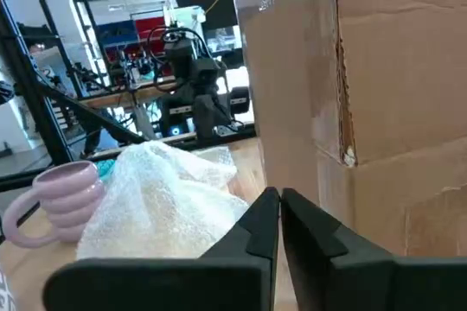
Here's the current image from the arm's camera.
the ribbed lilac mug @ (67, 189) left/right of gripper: left
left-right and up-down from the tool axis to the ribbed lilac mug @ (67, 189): left 28.5 cm, then down 12.6 cm
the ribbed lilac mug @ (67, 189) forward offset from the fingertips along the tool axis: 25.5 cm
